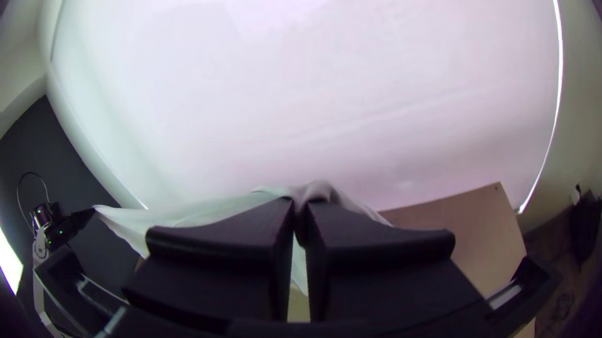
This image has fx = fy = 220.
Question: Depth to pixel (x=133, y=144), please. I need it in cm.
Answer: 62.9

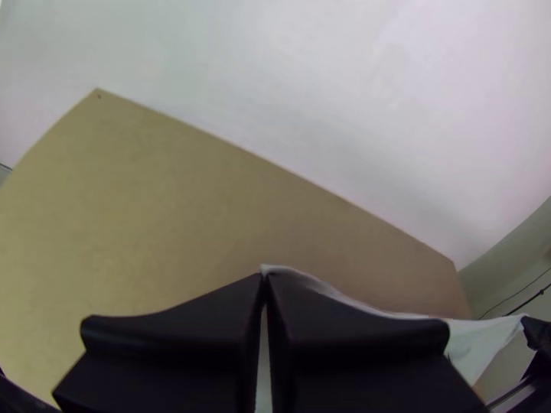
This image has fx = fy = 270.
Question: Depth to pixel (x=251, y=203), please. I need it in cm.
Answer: 43.9

